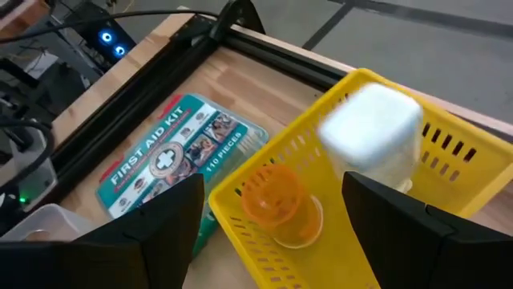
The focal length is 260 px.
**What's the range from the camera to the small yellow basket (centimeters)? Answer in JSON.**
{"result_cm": 17.0}

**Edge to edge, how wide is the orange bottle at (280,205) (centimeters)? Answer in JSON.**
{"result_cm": 4.1}

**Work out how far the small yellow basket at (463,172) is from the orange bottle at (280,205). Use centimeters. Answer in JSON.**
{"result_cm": 12.3}

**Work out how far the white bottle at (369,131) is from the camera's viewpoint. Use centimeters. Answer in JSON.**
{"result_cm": 13.7}

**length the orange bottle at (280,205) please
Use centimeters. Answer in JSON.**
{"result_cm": 6.9}

